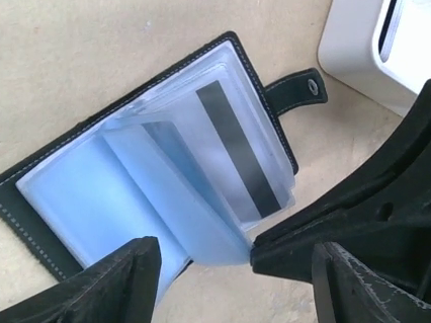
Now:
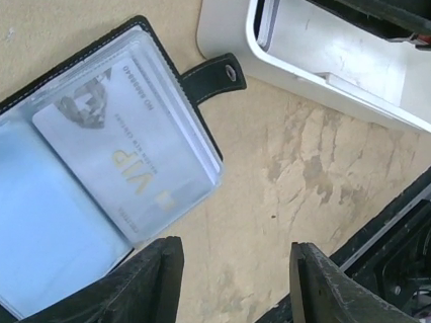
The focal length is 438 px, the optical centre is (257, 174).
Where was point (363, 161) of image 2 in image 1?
out of view
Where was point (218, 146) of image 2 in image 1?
[294, 156]
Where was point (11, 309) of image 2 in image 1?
hidden
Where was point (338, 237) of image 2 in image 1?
hidden
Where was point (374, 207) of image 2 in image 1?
out of view
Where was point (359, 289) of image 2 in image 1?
on the gripper
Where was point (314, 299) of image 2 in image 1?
on the gripper
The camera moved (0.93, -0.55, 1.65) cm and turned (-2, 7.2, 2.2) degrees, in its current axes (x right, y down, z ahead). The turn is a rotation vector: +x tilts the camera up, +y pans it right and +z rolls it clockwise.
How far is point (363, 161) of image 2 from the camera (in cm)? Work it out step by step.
Match in image 1: out of view, so can't triangulate
Depth by eye ≈ 41.4 cm
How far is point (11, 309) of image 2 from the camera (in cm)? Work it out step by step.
Match in image 1: hidden, so can't triangulate
Depth by eye ≈ 20.5 cm
